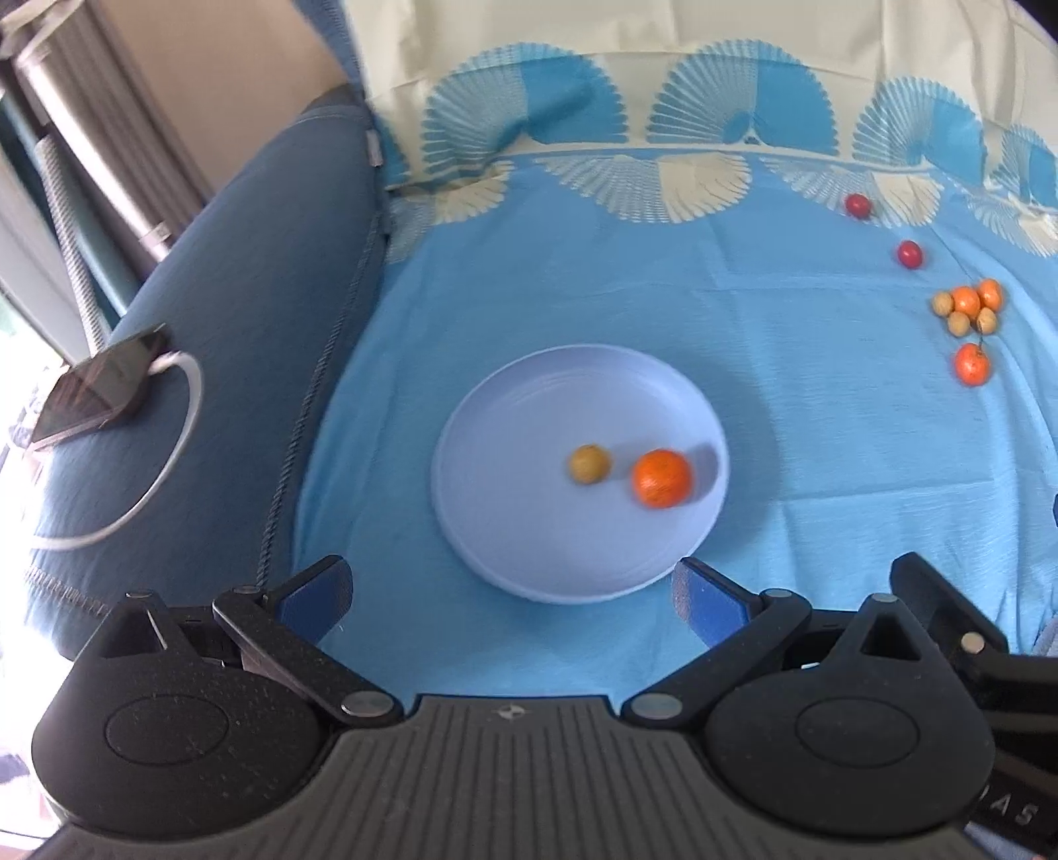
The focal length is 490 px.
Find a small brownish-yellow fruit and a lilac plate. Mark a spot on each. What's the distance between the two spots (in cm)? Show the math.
Small brownish-yellow fruit: at (588, 464), depth ≈ 32.7 cm
Lilac plate: at (502, 410), depth ≈ 37.4 cm
Difference in the image plane ≈ 7.0 cm
Depth difference = 37.4 - 32.7 = 4.7 cm
Total distance = √(difference in the image plane² + depth difference²) = √(7.0² + 4.7²) = 8.4 cm
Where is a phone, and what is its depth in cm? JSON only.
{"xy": [99, 390], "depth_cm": 25.5}
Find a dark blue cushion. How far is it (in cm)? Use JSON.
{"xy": [218, 317], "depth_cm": 31.8}
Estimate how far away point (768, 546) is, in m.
0.288
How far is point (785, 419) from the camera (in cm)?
33.5
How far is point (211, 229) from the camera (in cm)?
37.3
